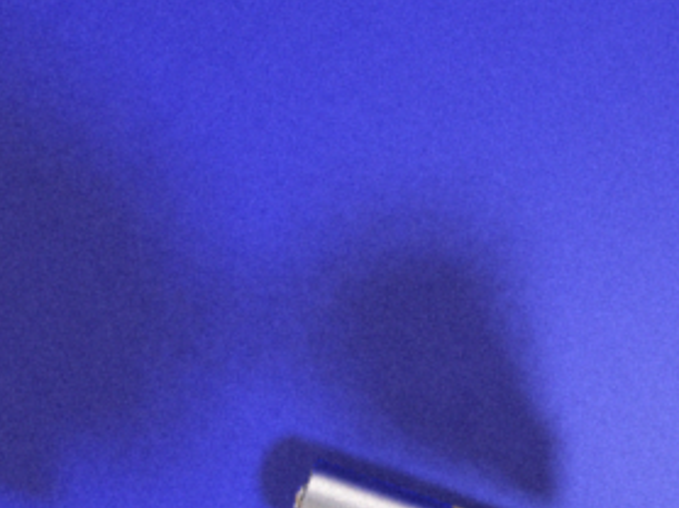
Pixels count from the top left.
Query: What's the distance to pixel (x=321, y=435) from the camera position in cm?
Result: Roughly 18.6 centimeters
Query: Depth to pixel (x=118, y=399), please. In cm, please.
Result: Roughly 18.9 centimeters
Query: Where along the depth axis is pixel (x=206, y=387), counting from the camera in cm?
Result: Roughly 18.8 centimeters
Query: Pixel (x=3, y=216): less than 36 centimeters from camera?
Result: Yes
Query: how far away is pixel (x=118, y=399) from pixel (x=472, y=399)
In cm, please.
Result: Roughly 7.8 centimeters
